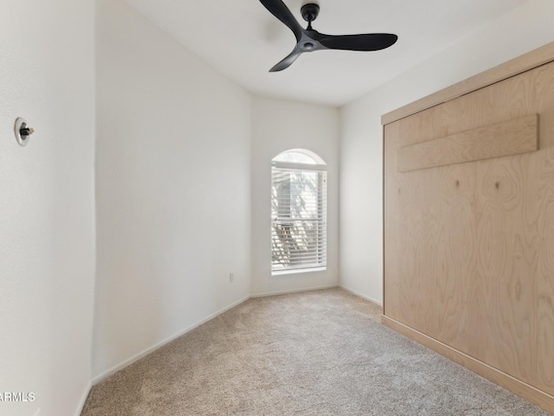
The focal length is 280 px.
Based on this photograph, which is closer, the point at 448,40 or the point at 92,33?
the point at 92,33

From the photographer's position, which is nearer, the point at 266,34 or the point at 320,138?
the point at 266,34

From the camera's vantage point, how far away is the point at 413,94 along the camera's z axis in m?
3.14

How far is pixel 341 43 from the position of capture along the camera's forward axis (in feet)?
6.97

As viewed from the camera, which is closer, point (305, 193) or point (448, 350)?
point (448, 350)

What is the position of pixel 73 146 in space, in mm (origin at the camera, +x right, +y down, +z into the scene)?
(-1132, -341, 1568)

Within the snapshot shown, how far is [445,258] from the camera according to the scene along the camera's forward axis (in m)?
2.27

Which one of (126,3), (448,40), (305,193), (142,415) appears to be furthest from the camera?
(305,193)

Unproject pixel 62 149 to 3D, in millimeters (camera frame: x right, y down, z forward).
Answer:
(-1086, -296, 1428)

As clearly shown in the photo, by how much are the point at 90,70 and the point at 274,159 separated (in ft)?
8.14

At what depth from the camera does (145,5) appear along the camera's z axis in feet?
7.08

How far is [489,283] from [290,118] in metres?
3.06

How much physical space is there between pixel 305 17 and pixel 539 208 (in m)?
2.02

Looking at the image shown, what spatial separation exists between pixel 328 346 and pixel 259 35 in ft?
9.25

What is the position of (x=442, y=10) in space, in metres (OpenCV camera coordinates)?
(1.29, -1.54, 2.20)

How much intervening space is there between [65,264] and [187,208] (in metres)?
1.36

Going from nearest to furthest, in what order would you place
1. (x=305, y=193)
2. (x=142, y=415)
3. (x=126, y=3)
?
(x=142, y=415), (x=126, y=3), (x=305, y=193)

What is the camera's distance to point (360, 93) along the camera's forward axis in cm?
381

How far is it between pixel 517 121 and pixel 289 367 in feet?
7.51

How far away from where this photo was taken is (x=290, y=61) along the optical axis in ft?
7.88

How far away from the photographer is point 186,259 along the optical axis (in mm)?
2731

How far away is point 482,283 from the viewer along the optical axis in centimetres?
201

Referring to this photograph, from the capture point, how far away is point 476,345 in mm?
2040
